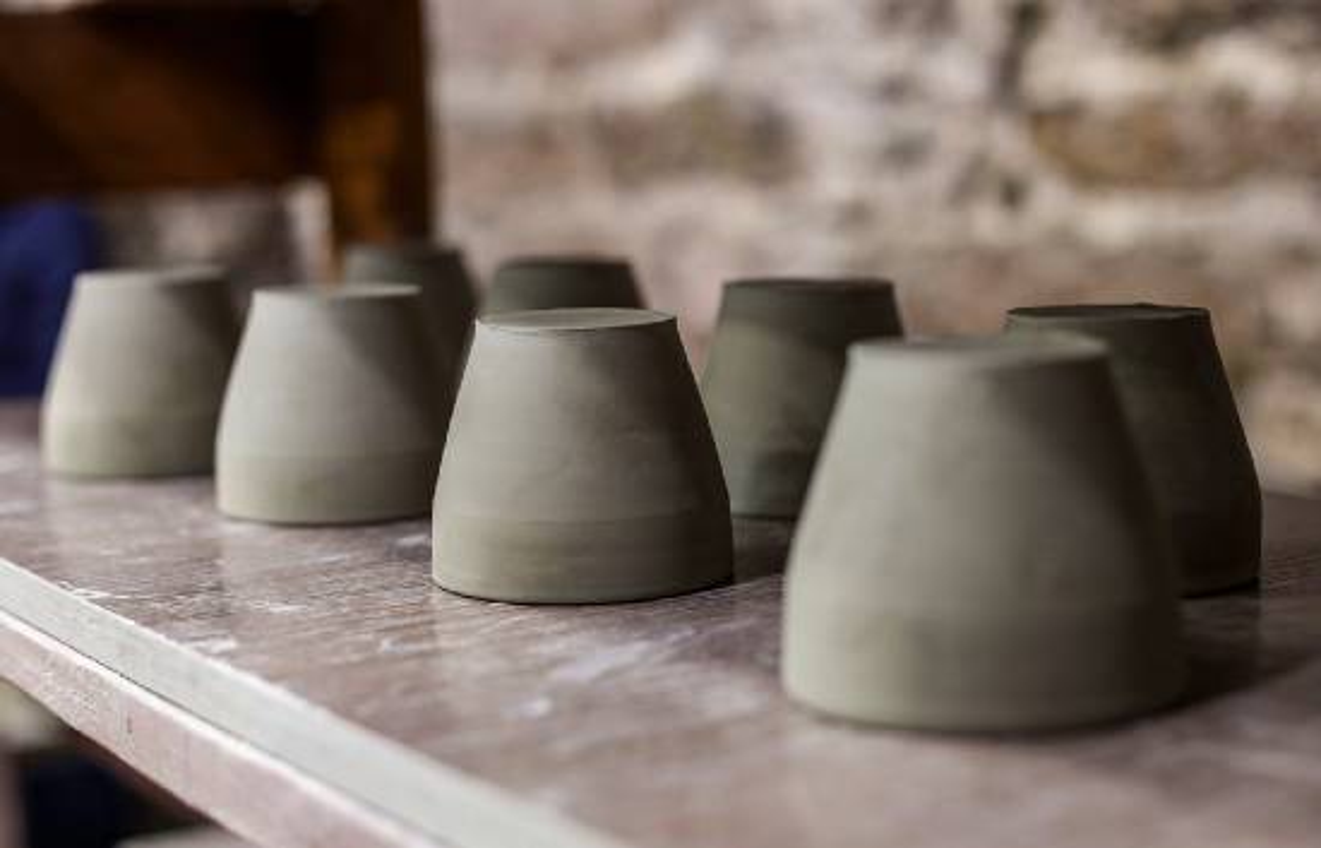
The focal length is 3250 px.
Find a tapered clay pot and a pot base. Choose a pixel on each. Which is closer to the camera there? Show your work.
Tapered clay pot: pixel (981, 544), depth ≈ 88.8 cm
Pot base: pixel (325, 488), depth ≈ 119.7 cm
Depths: 88.8 < 119.7
Closer to the camera: tapered clay pot
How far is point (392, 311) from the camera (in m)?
1.206
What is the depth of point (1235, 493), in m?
1.040
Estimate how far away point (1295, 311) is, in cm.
152.4
